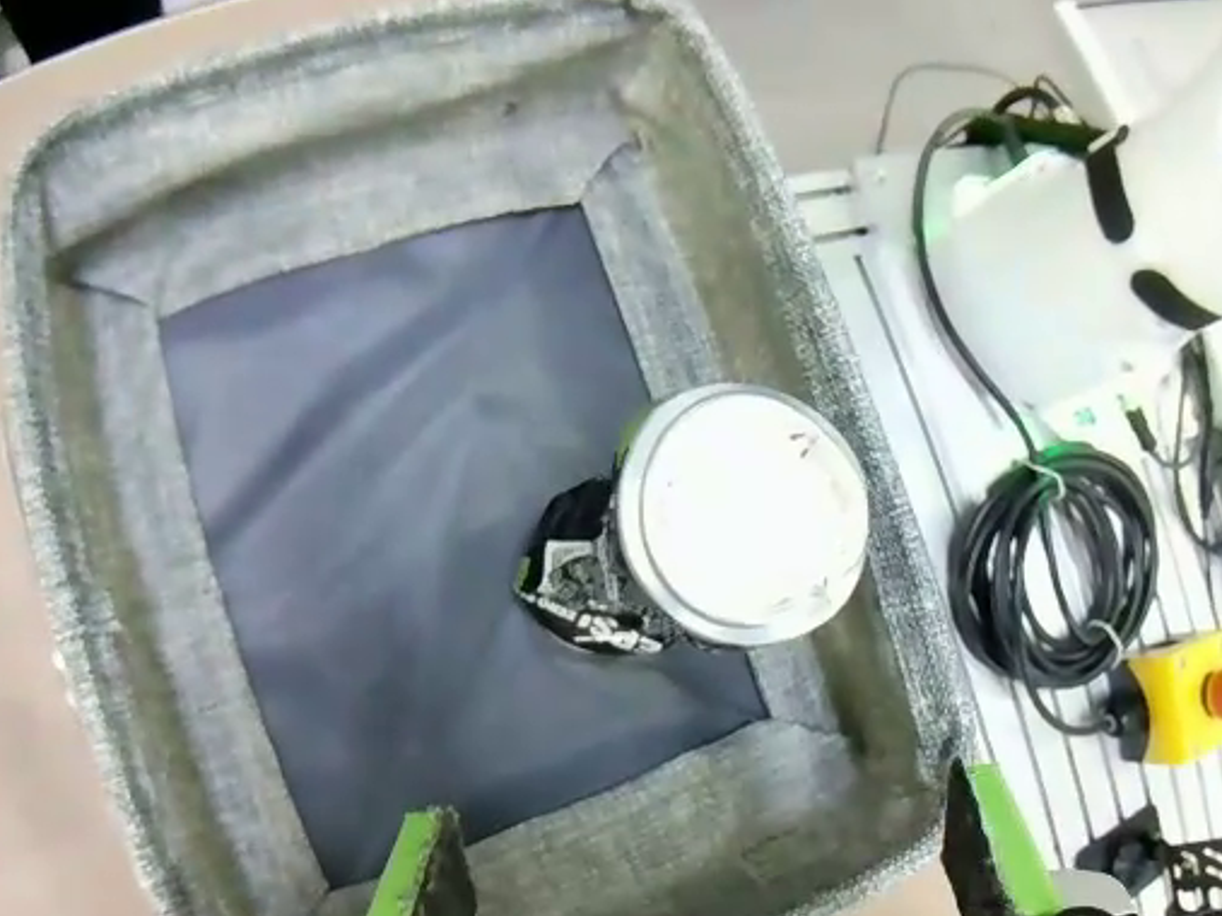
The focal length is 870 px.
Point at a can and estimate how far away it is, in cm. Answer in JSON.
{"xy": [724, 531], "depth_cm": 17.8}
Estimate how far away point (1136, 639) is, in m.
0.528
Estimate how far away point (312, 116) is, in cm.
22.6
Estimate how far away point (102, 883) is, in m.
0.241
